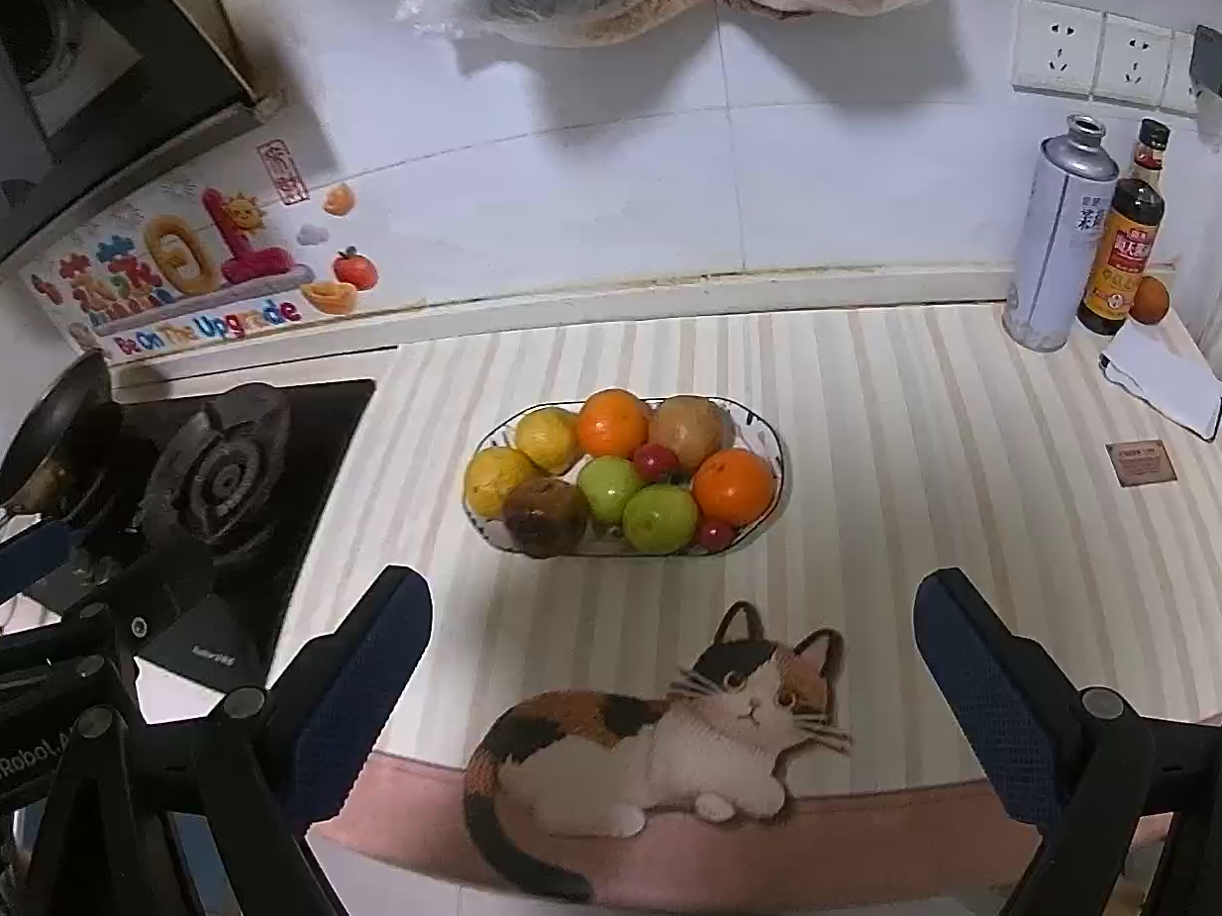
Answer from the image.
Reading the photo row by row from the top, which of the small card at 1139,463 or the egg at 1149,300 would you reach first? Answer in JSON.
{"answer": "the egg"}

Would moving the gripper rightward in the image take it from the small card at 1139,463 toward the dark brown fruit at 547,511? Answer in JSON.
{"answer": "no"}

